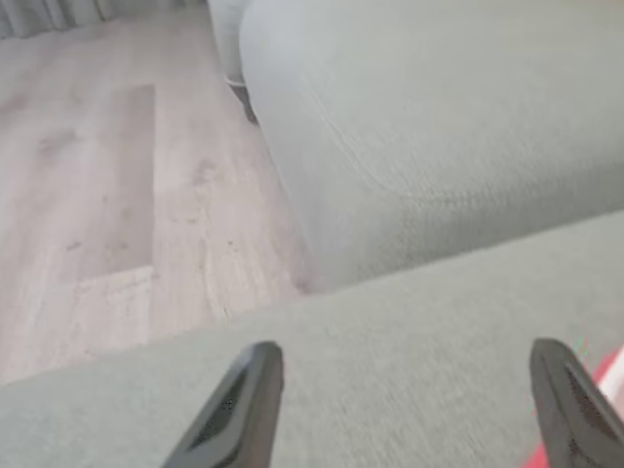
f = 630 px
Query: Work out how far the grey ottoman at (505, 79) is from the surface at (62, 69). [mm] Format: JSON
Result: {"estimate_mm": 2252}
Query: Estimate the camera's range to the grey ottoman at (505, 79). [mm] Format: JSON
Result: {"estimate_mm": 621}
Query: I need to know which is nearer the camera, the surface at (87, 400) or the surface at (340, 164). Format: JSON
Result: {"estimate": "surface at (87, 400)"}
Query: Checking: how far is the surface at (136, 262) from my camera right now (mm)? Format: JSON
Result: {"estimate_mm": 1173}
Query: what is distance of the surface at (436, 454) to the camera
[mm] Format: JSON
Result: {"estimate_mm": 217}
